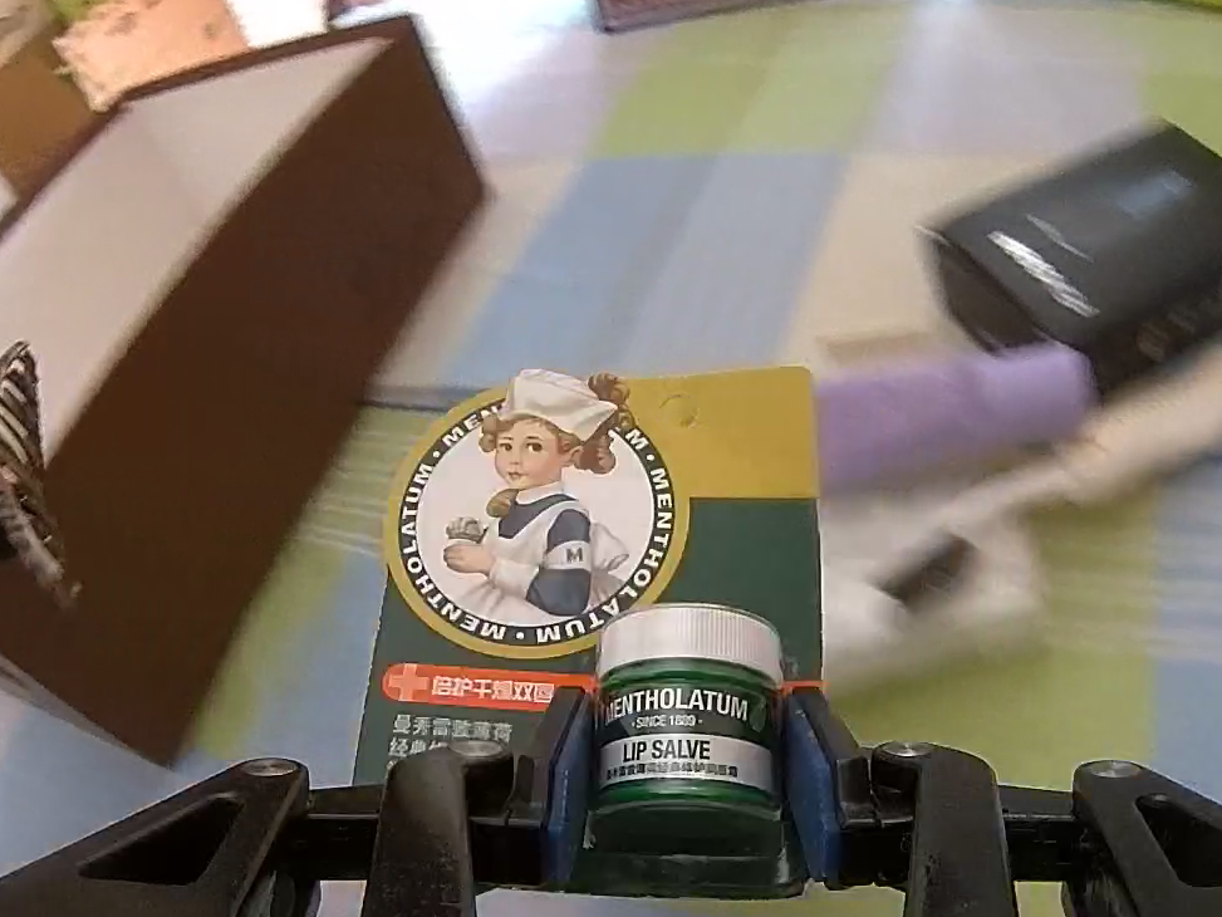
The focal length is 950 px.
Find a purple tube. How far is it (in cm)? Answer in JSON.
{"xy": [943, 411], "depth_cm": 27.2}
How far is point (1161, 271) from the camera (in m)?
0.287
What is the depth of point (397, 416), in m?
0.407
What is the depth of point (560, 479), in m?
0.150
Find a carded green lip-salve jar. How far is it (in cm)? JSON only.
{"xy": [686, 727], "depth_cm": 10.9}
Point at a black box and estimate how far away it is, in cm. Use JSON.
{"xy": [1125, 258], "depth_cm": 29.4}
